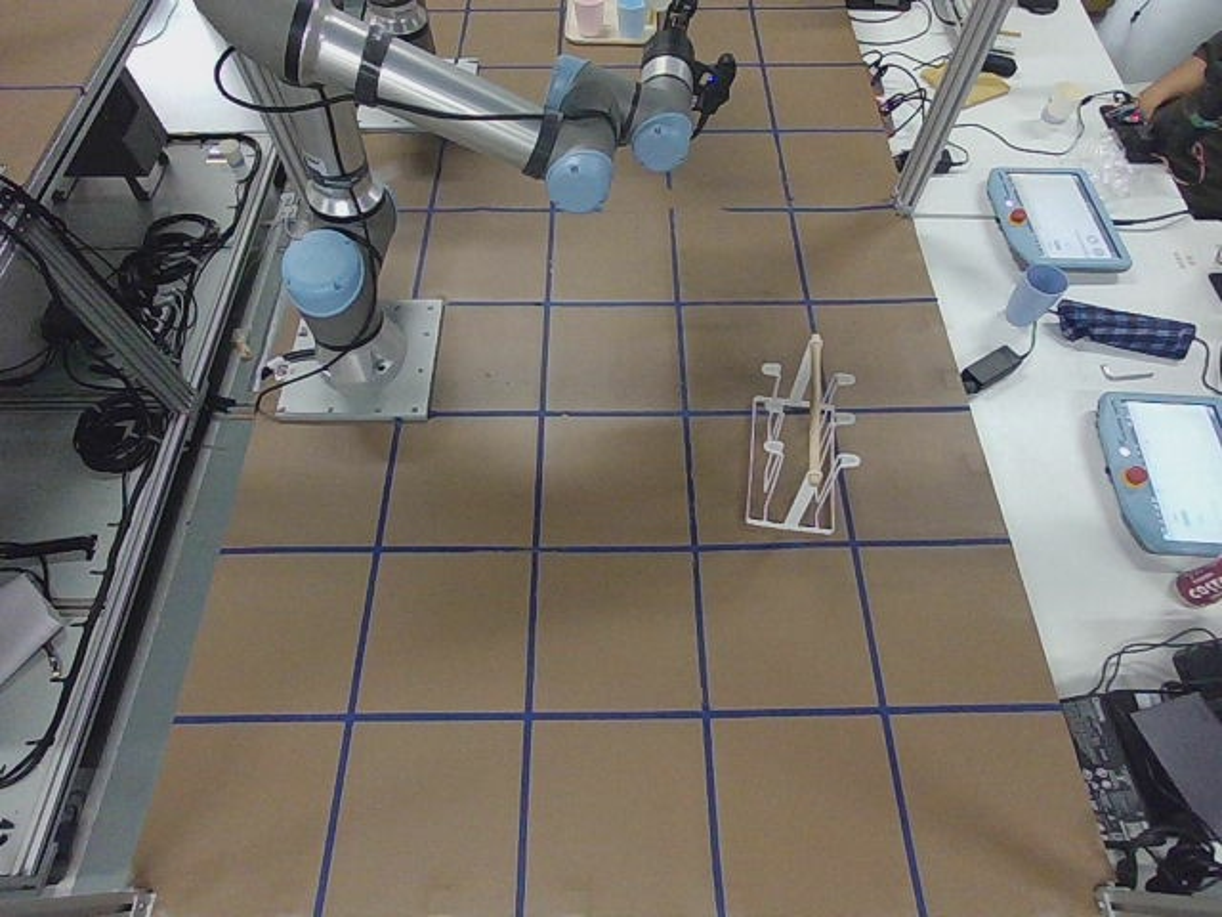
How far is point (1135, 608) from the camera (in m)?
1.086
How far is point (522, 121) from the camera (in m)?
0.791
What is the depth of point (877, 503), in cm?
109.2
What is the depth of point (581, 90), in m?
0.865
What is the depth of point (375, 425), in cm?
117.2
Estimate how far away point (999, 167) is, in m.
1.545
